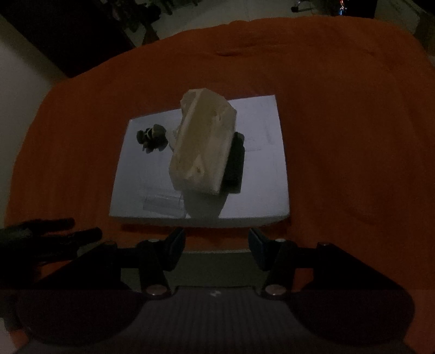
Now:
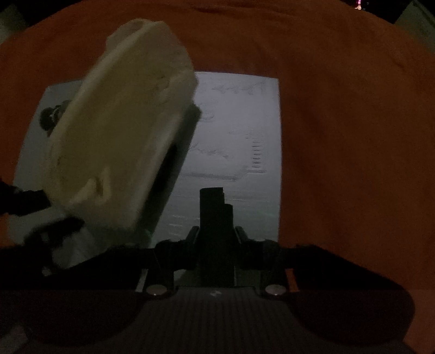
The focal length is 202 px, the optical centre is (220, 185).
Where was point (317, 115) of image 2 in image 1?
[306, 112]
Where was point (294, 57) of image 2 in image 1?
[286, 76]
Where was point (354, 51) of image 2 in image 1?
[330, 58]
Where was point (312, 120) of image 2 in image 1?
[303, 115]
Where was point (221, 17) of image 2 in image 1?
[233, 57]
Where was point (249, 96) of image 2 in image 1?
[260, 109]
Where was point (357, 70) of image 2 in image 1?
[333, 72]
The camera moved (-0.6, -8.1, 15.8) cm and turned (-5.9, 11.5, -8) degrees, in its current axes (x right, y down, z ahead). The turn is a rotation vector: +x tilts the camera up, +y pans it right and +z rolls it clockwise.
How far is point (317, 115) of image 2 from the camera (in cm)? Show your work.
Same point in image 1: (306, 112)
Lens distortion: too large to triangulate
Depth by eye ≈ 24.4 cm
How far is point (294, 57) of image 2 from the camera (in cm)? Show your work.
Same point in image 1: (286, 76)
Lens distortion: too large to triangulate
Depth by eye ≈ 26.8 cm
